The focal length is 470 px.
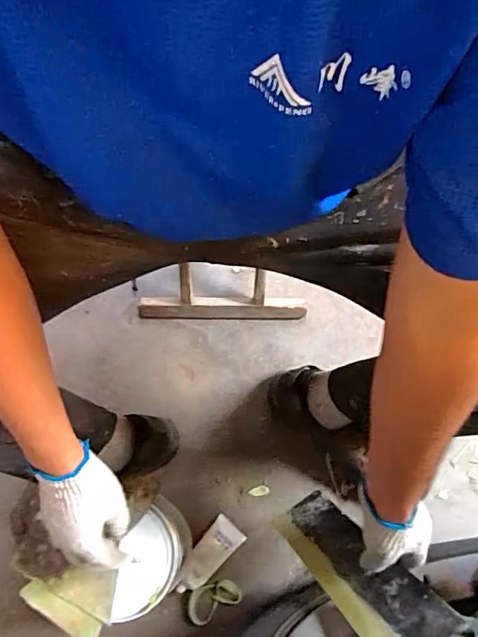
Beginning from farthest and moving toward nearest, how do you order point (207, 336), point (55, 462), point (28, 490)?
point (207, 336) → point (28, 490) → point (55, 462)

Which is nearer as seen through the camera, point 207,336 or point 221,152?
point 221,152

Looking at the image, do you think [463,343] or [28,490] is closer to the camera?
[463,343]

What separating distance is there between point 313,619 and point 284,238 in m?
0.433

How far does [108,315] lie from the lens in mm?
815

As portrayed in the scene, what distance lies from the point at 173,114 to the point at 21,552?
21.74 inches

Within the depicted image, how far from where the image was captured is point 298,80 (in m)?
0.236

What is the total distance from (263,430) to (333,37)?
24.47 inches

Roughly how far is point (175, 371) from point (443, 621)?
515 millimetres

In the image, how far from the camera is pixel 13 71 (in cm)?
24.3

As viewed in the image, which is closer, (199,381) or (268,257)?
(268,257)

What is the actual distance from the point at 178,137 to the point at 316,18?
11.1cm

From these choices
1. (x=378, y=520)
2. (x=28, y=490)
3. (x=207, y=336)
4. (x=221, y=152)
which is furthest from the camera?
(x=207, y=336)

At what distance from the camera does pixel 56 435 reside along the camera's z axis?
1.305 ft

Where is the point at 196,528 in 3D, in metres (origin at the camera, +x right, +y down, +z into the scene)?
(-0.066, 0.330, 0.699)

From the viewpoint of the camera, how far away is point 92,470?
1.395 ft

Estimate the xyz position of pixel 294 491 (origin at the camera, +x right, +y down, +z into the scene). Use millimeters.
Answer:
(88, 278, 727)

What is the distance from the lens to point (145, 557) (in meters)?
0.556

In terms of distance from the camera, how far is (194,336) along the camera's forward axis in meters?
0.811

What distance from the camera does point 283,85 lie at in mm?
237

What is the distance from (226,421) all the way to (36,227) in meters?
0.460

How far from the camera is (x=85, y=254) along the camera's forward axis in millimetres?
442

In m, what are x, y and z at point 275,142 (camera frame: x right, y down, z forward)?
(0.020, -0.102, 0.297)
